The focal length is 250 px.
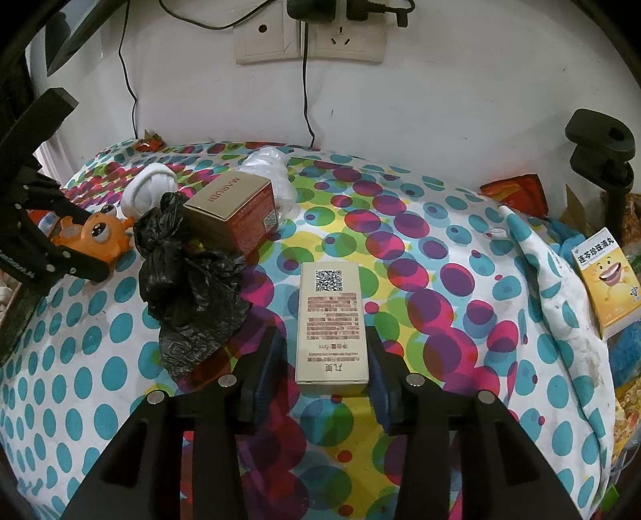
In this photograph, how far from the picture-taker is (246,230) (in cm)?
14.4

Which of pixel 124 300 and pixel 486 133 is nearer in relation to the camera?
pixel 124 300

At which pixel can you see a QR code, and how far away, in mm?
[328,281], 116 mm

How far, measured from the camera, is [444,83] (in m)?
0.161

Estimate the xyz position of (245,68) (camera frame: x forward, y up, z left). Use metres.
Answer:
(0.207, 0.239, 0.088)

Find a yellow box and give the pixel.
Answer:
[609, 280]

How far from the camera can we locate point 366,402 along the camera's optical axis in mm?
106

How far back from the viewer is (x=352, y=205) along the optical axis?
0.653 feet

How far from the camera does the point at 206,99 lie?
251mm

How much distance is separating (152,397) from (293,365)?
72mm

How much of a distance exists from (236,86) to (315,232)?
0.230m

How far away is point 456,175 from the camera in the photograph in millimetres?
228

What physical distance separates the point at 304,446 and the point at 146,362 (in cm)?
10.2

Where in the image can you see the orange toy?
(96, 236)

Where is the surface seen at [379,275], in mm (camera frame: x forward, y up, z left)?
(153, -3, -37)

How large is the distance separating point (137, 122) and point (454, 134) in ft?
1.693

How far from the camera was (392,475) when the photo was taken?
81 millimetres

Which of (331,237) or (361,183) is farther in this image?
(361,183)

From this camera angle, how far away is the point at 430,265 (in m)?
0.159

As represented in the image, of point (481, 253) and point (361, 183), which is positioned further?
point (361, 183)
